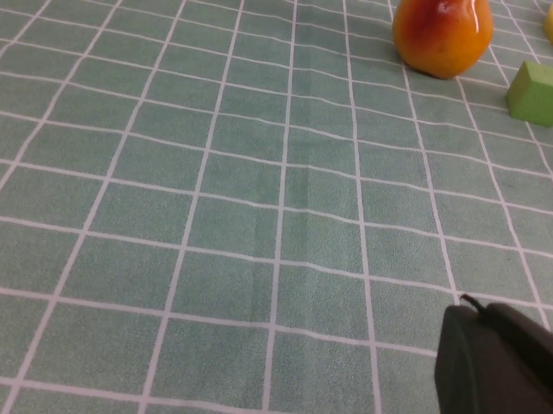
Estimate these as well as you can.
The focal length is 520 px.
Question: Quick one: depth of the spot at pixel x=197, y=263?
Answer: approx. 263 millimeters

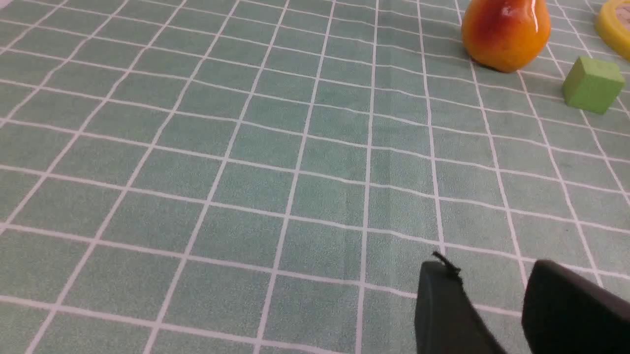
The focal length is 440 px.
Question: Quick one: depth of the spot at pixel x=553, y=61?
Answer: approx. 486 millimeters

